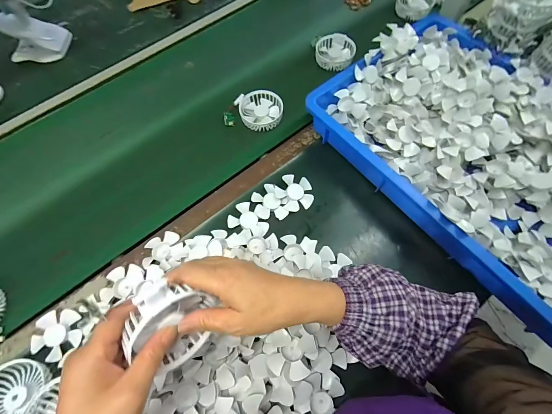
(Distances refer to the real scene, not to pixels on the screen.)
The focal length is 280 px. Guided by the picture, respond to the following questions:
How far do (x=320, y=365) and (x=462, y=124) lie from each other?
17.93 inches

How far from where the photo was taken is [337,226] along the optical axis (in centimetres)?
50.1

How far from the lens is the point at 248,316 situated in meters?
0.249

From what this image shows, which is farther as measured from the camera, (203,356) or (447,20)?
(447,20)

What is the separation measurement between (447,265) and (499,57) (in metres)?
0.420

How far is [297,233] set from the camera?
1.576 ft

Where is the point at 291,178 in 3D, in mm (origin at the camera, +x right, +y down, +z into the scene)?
(29, -53, 513)

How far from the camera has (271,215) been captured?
0.489 metres

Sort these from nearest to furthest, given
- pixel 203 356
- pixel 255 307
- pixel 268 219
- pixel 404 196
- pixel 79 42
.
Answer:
pixel 255 307 < pixel 203 356 < pixel 404 196 < pixel 268 219 < pixel 79 42

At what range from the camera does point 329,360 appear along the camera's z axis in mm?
394

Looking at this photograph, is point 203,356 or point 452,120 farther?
point 452,120

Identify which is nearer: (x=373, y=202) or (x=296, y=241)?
(x=296, y=241)

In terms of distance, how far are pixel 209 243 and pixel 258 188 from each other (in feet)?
0.439

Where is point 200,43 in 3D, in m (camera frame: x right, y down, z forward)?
(-0.191, -0.411, 0.694)

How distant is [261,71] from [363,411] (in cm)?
68.3

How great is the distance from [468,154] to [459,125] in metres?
0.063

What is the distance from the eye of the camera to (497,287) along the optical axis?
39.2 centimetres

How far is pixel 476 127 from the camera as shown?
0.464 metres

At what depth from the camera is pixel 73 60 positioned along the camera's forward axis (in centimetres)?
70.8

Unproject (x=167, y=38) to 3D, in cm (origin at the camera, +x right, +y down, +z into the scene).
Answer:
(-28.2, -43.7, 71.6)

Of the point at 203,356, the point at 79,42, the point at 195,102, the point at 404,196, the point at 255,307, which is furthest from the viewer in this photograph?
the point at 79,42

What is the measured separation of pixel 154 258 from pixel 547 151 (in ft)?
2.233

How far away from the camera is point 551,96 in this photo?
1.603 ft
